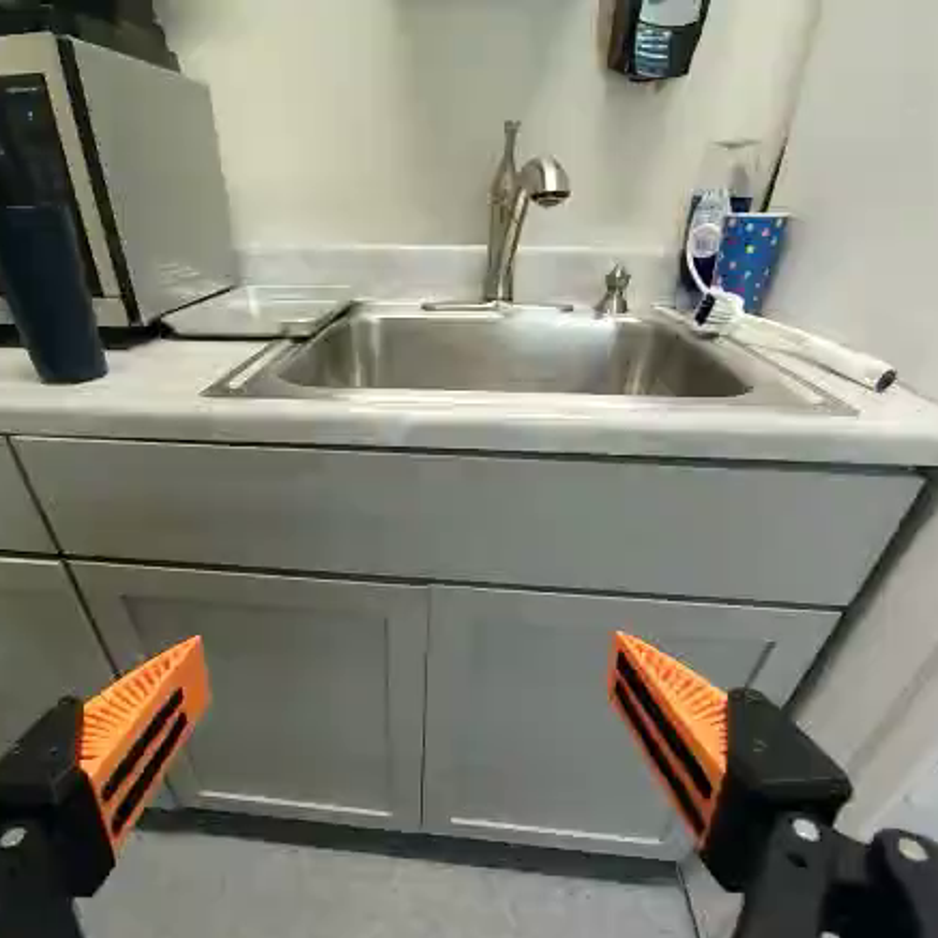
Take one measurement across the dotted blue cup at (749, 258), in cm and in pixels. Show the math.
Actual size ≈ 7.7 cm
Opposite edges: (720, 253), (774, 264)
Size in pixels = √((774 - 720)² + (264 - 253)²) = 55 px
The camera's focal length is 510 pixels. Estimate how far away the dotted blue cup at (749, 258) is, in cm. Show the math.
Distance from the camera = focal length · actual size / size in pixels = 510 · 7.7 / 55 = 71.4 cm
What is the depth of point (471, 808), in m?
0.824
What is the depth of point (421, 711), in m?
0.712
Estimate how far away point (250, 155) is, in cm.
88.8
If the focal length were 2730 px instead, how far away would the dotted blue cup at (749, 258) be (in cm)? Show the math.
Distance from the camera = focal length · actual size / size in pixels = 2730 · 7.7 / 55 = 382.2 cm
